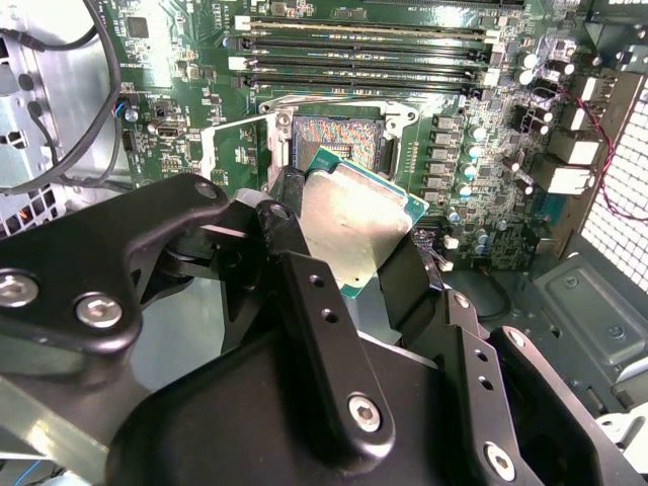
| 3D dist the spot at (x=408, y=321) to the spot at (x=298, y=54) | 181mm |
| the spot at (x=443, y=220) z distance from camera | 296mm |
| the spot at (x=47, y=205) depth from viewpoint | 286mm |
| distance camera to the spot at (x=298, y=54) | 238mm |
| the spot at (x=408, y=321) z-depth | 127mm |
| camera-to-spot at (x=200, y=316) distance | 263mm |
| line length the spot at (x=570, y=343) to the spot at (x=47, y=205) | 357mm |
| viewer distance to the spot at (x=570, y=343) | 229mm |
